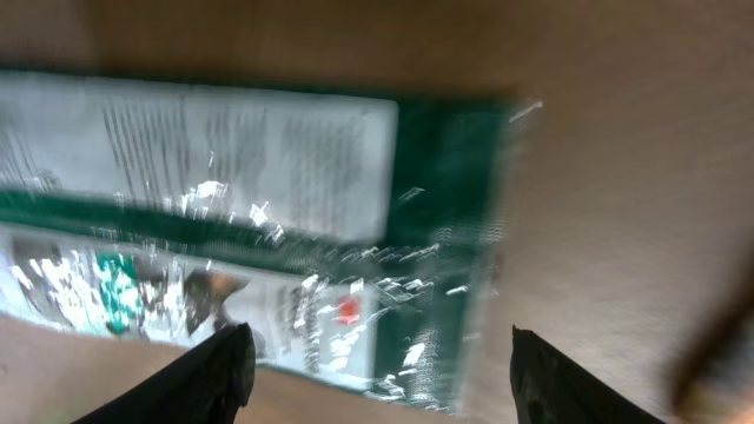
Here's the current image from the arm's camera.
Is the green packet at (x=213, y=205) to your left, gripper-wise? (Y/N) Y
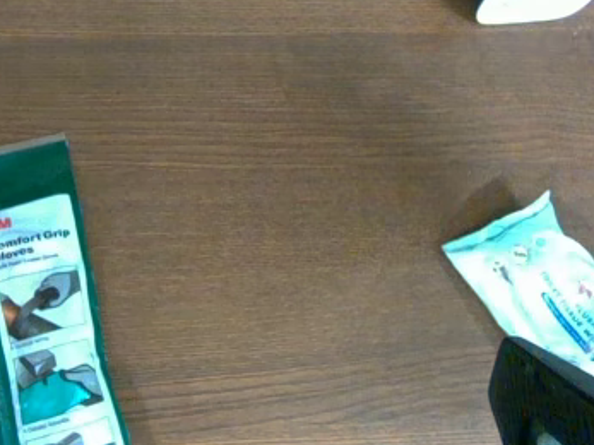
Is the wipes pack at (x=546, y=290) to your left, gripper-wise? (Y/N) N
